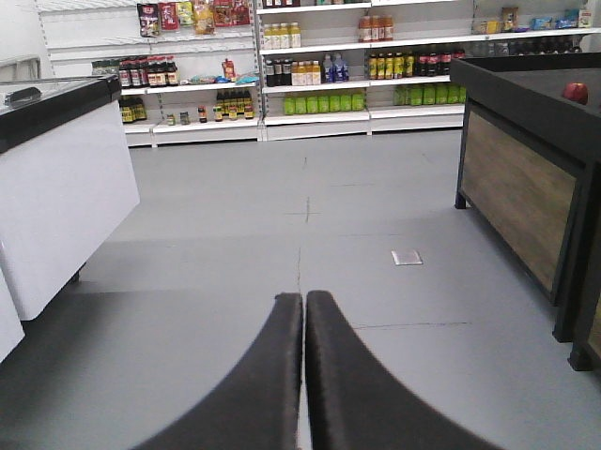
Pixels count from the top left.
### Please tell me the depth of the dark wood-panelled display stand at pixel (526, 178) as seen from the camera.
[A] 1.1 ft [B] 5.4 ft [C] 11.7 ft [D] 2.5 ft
B

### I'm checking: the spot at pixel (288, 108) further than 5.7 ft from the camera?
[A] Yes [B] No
A

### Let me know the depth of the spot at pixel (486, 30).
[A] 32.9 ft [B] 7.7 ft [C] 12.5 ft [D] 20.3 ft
C

